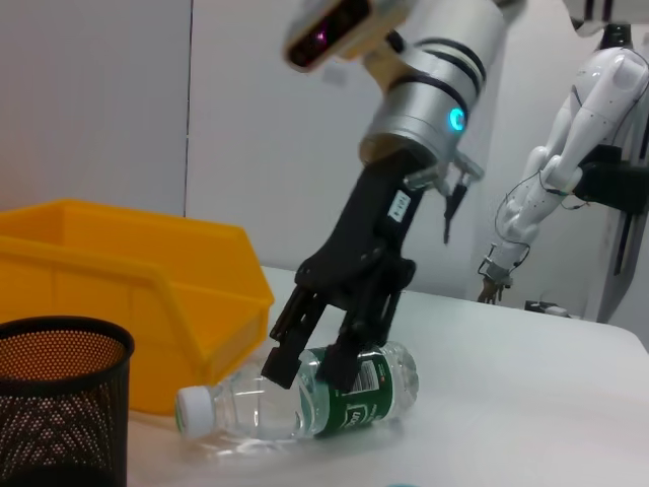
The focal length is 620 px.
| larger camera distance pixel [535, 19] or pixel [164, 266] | pixel [535, 19] |
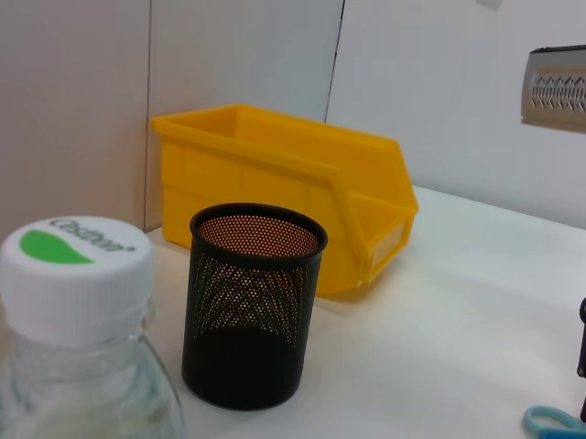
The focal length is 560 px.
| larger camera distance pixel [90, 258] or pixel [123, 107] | pixel [123, 107] |
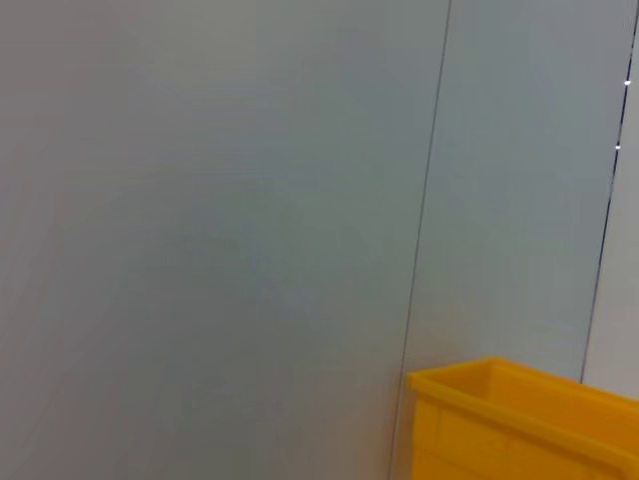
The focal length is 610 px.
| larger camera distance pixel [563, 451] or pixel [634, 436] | pixel [634, 436] |
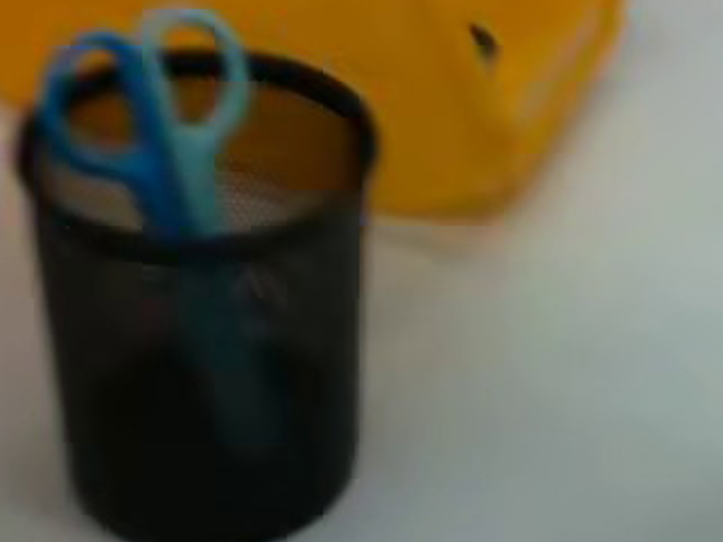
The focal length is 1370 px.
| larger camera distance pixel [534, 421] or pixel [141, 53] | pixel [534, 421] |
